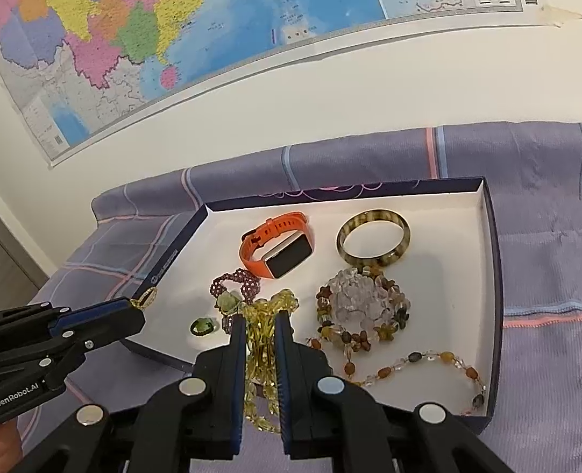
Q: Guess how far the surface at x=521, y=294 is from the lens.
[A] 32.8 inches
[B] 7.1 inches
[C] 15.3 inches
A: [B] 7.1 inches
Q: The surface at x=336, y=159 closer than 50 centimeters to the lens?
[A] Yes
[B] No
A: [A] Yes
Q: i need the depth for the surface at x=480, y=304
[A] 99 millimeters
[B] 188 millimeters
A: [B] 188 millimeters
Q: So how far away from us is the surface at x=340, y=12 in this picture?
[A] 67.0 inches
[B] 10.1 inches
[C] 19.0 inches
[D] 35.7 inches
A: [B] 10.1 inches
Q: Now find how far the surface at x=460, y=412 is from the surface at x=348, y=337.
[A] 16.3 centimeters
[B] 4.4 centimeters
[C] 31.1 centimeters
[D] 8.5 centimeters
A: [D] 8.5 centimeters
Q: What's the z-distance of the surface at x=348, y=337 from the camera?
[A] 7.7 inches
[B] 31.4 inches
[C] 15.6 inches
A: [A] 7.7 inches
